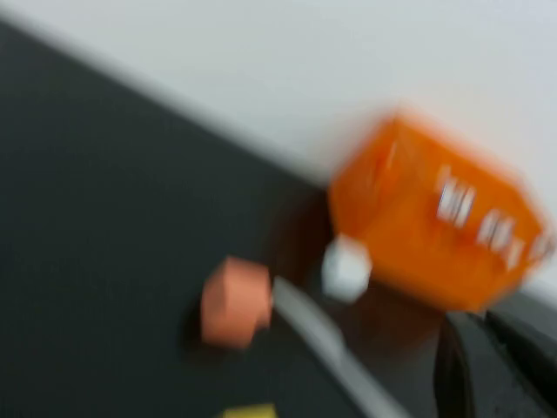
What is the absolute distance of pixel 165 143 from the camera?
20.21 inches

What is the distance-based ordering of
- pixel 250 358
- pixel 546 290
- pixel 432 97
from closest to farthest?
pixel 250 358 → pixel 432 97 → pixel 546 290

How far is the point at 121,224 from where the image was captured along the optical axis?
15.92 inches

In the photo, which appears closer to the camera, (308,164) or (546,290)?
(308,164)

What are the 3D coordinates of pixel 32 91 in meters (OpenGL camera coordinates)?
(-0.209, 0.107, -0.457)

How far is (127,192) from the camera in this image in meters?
0.434

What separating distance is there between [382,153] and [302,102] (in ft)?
0.362

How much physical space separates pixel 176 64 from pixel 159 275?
0.929 ft

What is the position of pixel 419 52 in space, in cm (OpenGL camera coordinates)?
(15.6, 17.6, -57.0)

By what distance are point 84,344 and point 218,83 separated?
1.175 ft

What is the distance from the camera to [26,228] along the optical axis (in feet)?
1.159

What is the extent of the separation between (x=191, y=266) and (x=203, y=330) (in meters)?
0.059

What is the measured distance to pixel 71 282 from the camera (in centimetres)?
34.3

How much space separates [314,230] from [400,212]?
91 millimetres

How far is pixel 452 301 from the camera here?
1.981 feet

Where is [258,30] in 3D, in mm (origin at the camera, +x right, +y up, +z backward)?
(-18, 195, -554)

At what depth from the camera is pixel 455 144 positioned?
639mm

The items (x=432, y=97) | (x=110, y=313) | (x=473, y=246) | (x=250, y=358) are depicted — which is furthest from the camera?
(x=432, y=97)

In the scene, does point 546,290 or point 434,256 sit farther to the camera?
point 546,290

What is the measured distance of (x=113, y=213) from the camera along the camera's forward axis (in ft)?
1.336

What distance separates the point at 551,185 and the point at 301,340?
1.457 ft

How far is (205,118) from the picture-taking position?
58.8 cm

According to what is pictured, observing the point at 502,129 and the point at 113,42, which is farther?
the point at 502,129
